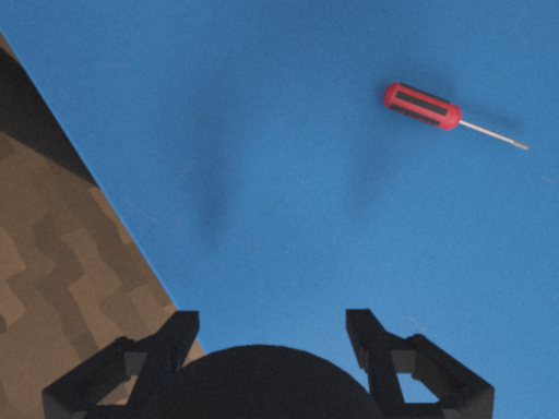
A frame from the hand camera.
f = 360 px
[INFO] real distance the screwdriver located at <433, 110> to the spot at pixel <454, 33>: 6.9 centimetres
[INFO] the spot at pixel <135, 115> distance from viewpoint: 20.4 centimetres
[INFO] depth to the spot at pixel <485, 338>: 19.6 centimetres
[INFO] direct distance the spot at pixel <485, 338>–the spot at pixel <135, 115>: 23.3 centimetres
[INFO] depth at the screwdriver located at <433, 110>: 20.3 centimetres
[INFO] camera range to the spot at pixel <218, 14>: 22.0 centimetres
